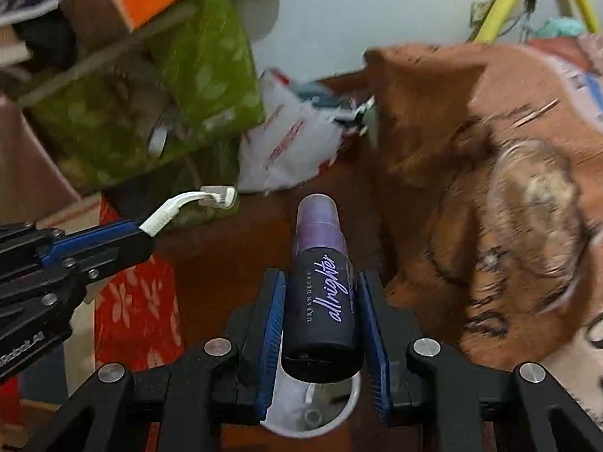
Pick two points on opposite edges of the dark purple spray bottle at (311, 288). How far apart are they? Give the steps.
Actual span ≈ 2.2 cm
Edges: (286, 287), (355, 290)
Span in pixels = sqrt((355 - 286)^2 + (290 - 287)^2) = 69 px
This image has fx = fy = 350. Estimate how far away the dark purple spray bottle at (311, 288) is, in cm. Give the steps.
Distance from the camera = focal length * actual span / span in pixels = 350 * 2.2 / 69 = 11.2 cm
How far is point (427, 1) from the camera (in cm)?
95.6
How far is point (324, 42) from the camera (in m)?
1.02
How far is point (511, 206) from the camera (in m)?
0.28
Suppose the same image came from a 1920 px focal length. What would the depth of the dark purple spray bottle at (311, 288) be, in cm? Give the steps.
Distance from the camera = focal length * actual span / span in pixels = 1920 * 2.2 / 69 = 61.2 cm
